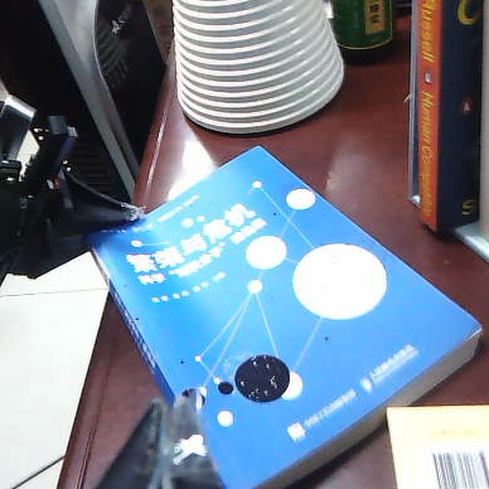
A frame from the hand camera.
viewer distance to the book at <258, 303> (cm) ... 36.5
lateral correction for the book at <258, 303> ... right
